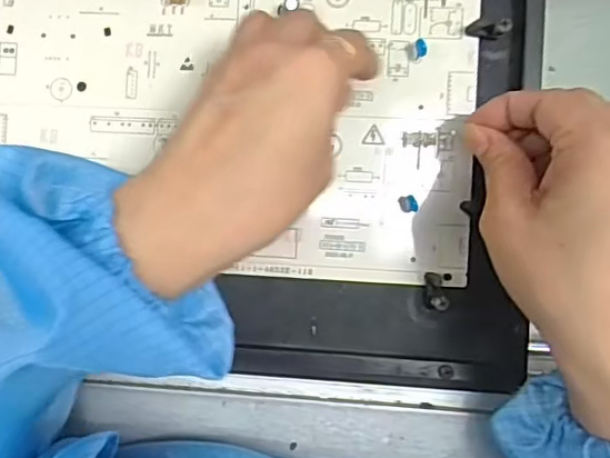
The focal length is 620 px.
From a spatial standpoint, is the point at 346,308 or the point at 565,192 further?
the point at 346,308

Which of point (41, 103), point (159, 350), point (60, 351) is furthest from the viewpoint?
point (41, 103)

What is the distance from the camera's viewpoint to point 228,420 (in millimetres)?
337

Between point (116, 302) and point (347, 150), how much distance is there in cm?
17.4

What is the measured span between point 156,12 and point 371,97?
5.01 inches

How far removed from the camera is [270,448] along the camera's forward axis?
339mm

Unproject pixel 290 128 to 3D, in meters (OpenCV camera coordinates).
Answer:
(-0.007, -0.039, 0.241)

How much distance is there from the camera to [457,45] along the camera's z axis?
35.2cm

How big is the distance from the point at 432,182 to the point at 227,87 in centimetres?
14.7

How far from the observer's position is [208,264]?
240mm

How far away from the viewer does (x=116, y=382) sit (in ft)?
1.073

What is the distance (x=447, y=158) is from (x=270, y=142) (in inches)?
5.72

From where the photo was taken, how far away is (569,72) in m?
0.495

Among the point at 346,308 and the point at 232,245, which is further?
the point at 346,308

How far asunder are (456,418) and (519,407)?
1.44 inches

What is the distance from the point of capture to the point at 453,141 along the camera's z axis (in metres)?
0.354

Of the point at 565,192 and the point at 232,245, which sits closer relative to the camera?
the point at 232,245

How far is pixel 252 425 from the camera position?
33.8 cm

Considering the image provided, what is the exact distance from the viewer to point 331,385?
0.349m

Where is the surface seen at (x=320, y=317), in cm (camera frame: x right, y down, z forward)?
(0.6, 4.8, 35.0)

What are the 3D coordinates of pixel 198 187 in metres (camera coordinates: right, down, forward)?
(-0.042, -0.016, 0.237)

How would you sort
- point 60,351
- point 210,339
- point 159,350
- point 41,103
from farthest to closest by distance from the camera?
point 41,103, point 210,339, point 159,350, point 60,351

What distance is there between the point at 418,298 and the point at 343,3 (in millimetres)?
164
